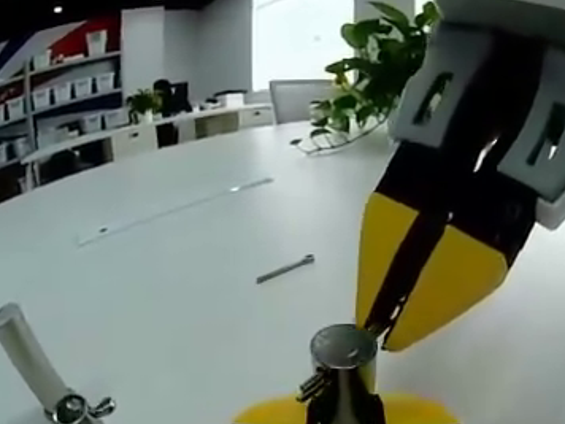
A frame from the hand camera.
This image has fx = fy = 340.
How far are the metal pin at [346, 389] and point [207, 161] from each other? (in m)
Approximately 0.65 m

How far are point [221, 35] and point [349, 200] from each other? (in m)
Approximately 5.38 m

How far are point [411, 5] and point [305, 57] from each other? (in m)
Approximately 1.53 m

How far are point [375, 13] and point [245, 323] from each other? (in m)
Approximately 3.08 m

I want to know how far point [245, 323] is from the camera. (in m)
Approximately 0.20 m

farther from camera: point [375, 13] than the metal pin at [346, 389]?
Yes

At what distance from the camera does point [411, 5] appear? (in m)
Approximately 2.23 m

